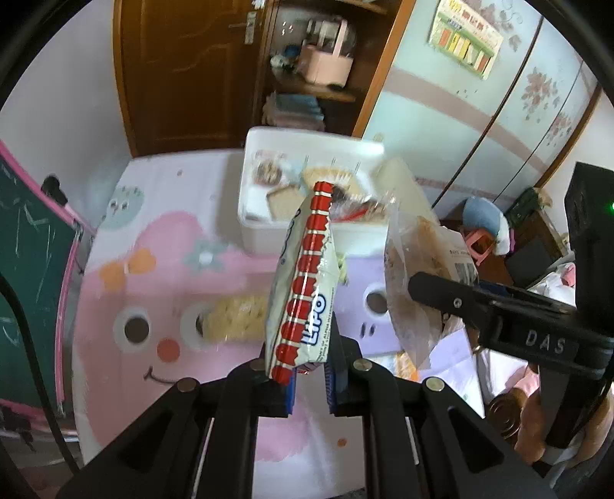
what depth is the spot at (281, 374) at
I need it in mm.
Approximately 69 millimetres.
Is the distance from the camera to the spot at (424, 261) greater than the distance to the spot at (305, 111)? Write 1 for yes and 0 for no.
0
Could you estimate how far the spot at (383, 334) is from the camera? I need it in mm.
Approximately 321 millimetres.
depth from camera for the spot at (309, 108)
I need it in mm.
Approximately 1059 millimetres.
